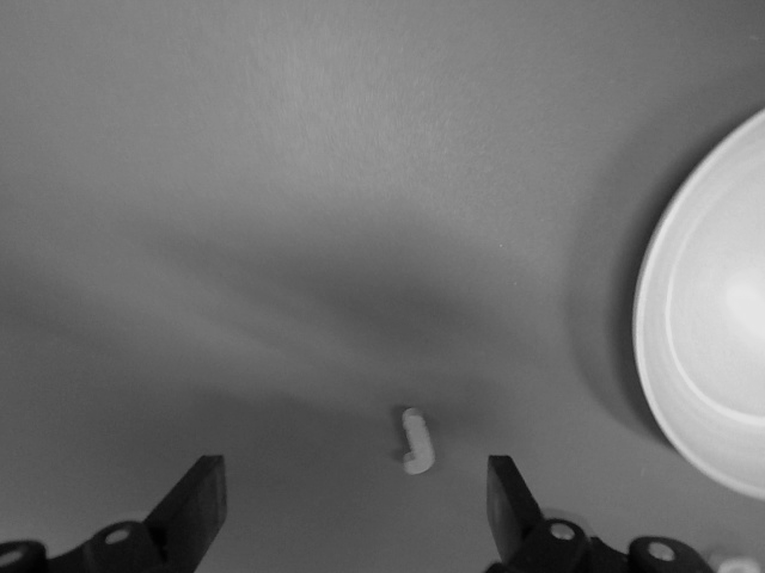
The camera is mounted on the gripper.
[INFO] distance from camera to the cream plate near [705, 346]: 0.22 m
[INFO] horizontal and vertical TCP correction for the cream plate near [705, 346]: Right by 0.17 m / up by 0.03 m
